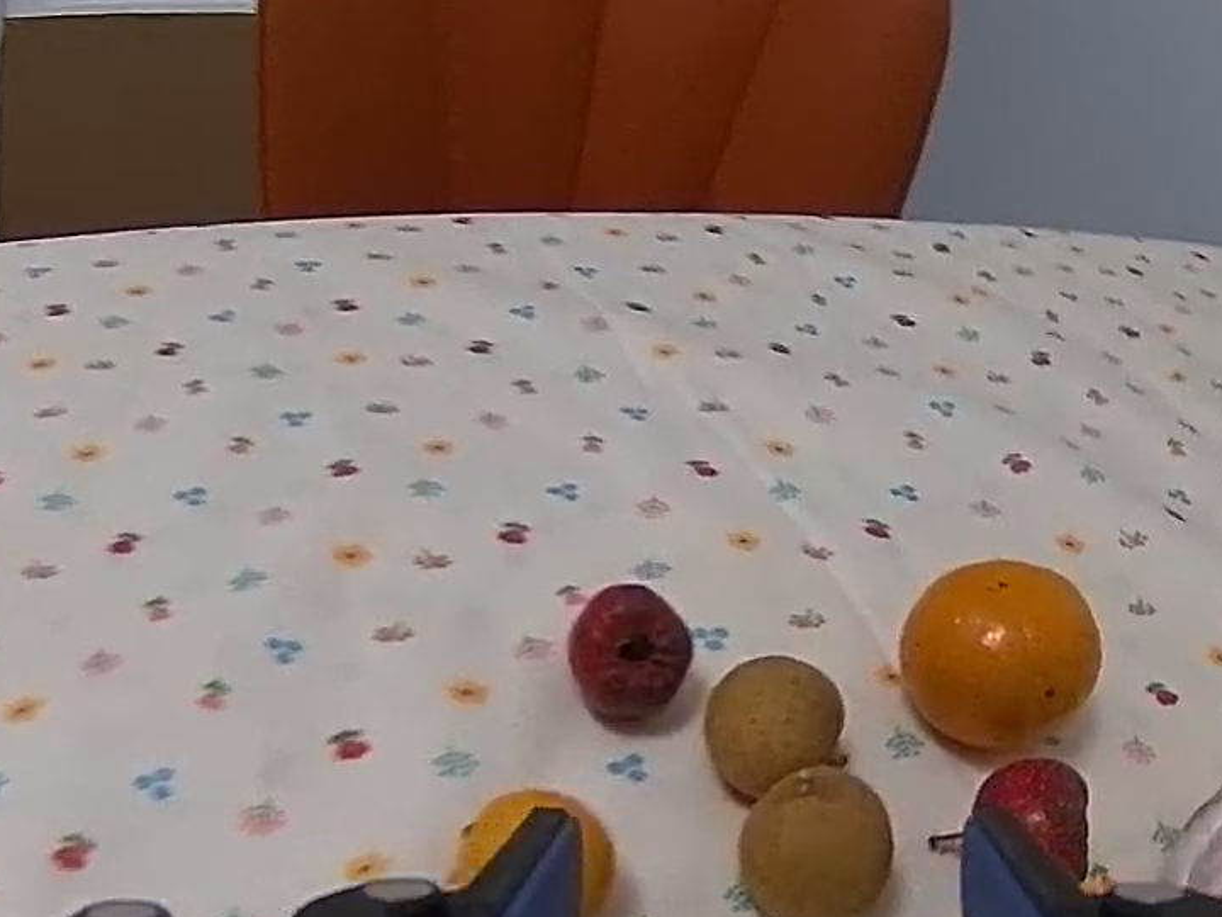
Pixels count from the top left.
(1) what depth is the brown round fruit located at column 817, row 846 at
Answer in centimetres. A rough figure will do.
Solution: 20 centimetres
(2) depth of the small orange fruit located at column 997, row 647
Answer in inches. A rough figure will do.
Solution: 10 inches
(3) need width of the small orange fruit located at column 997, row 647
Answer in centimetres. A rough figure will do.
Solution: 4 centimetres
